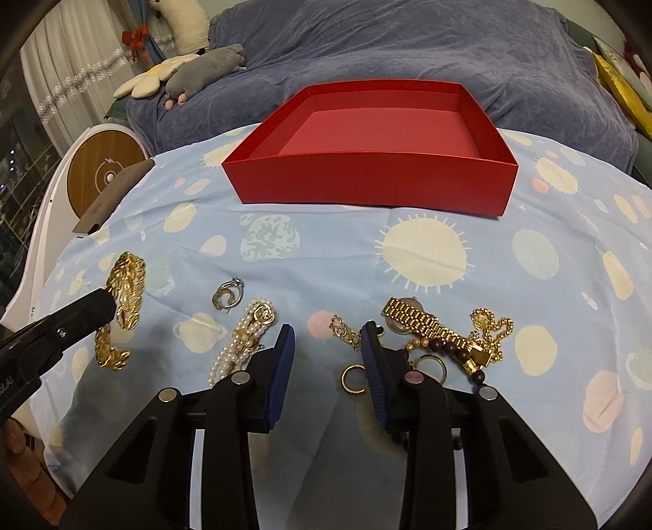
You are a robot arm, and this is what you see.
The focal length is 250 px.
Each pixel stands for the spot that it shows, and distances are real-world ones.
1. Between the spot at (258, 444) and the spot at (250, 253), what's the distance?
137 mm
2. Between the spot at (135, 366) and the spot at (262, 332), what's the distance?
119 mm
3. Between the spot at (329, 65) and the spot at (316, 268), what's the distance?
788 mm
4. The spot at (316, 268) is how far from the camera?
170 mm
5. I need the depth offset of the spot at (342, 62) relative to the spot at (262, 332), please.
469 mm
6. Next: the spot at (258, 444) or the spot at (135, 366), which is closer to the camera?
The spot at (258, 444)
